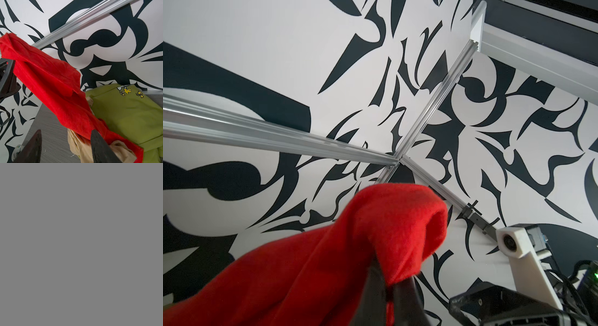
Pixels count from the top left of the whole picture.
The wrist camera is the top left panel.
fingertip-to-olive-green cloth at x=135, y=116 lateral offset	Right 28 centimetres.
